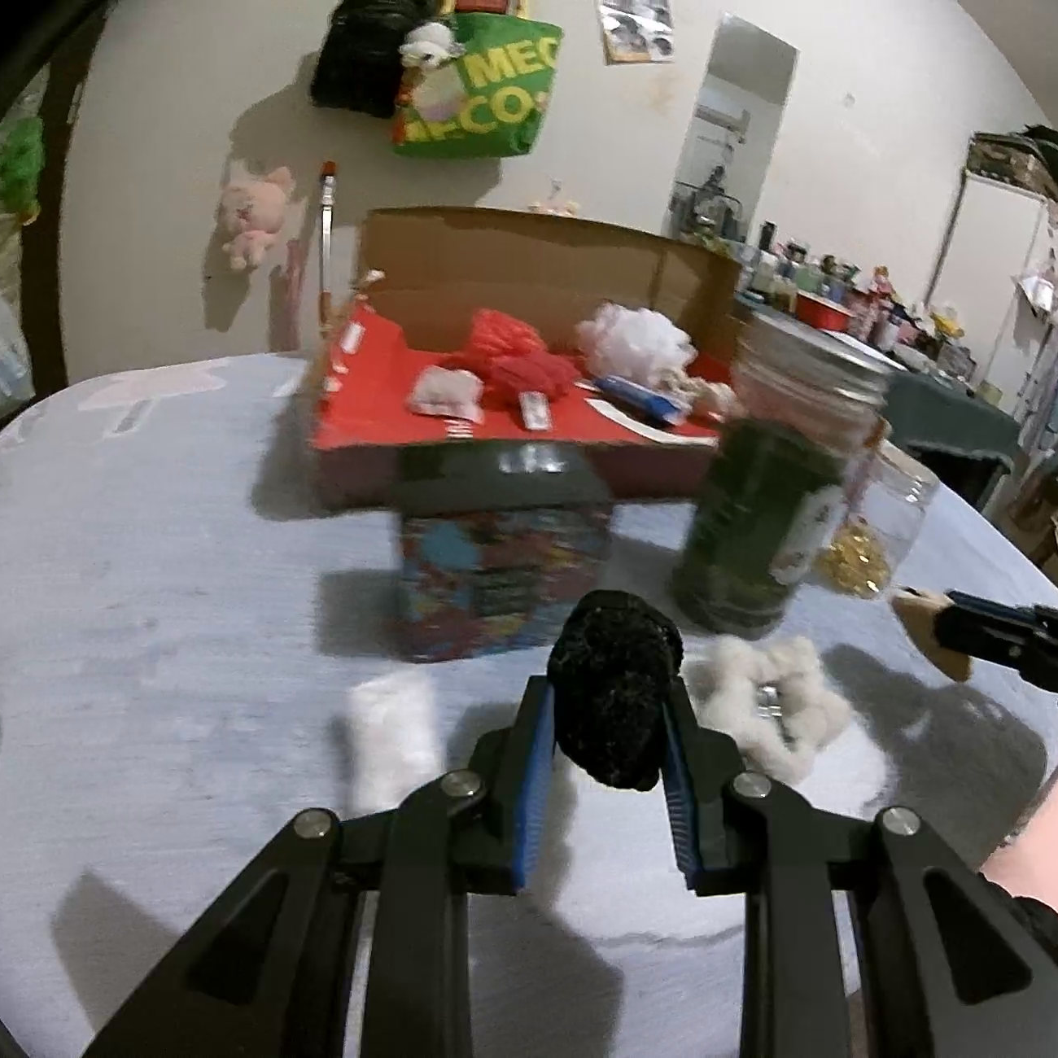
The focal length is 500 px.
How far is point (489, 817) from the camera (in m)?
0.07
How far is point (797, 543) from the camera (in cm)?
18.2
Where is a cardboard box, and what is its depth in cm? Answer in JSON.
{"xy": [546, 269], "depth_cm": 40.0}
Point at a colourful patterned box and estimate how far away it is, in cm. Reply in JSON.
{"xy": [505, 538], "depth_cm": 14.7}
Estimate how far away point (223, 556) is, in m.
0.18
